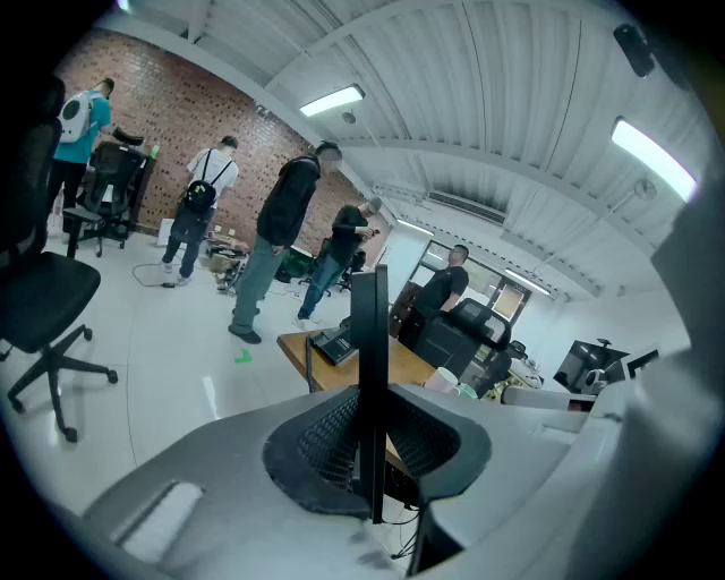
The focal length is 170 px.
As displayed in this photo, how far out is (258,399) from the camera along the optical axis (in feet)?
2.76

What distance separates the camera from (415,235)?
15.896ft

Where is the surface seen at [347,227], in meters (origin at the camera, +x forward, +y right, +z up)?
(1.640, -0.175, 0.652)

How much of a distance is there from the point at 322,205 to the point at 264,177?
4.282ft

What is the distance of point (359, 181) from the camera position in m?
3.61

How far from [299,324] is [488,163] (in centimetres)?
272.9

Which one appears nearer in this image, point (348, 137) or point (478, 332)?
point (478, 332)

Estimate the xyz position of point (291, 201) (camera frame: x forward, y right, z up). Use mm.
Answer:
(997, -479, 600)

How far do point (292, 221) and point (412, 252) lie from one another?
14.062ft

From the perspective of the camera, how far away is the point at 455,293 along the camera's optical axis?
1.47 meters

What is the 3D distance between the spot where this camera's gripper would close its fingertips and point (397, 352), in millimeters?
685

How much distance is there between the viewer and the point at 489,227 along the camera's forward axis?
2.32m

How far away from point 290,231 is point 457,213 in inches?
107.98

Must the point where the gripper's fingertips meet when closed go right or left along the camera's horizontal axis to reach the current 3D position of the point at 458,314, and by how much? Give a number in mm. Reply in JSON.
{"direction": "right", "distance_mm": 476}

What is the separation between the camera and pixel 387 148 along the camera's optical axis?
2.14m

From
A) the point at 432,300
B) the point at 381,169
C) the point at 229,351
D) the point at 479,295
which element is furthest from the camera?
the point at 479,295

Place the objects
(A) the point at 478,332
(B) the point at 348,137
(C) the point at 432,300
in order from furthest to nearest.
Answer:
1. (B) the point at 348,137
2. (C) the point at 432,300
3. (A) the point at 478,332

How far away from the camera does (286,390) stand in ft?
3.33

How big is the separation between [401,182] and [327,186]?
5.023 feet

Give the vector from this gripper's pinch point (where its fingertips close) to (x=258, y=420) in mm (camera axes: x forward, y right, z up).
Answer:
(-55, -52, 0)

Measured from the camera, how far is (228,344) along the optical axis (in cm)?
105.4

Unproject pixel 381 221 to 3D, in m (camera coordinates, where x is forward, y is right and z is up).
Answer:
(4.718, 0.475, 2.051)

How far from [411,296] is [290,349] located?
75.45 inches

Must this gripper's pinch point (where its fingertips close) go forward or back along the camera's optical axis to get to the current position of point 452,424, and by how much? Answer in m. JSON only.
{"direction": "back", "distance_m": 0.057}

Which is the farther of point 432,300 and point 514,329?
point 514,329

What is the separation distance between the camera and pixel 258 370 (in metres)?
1.02

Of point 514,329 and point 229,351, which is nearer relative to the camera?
point 229,351
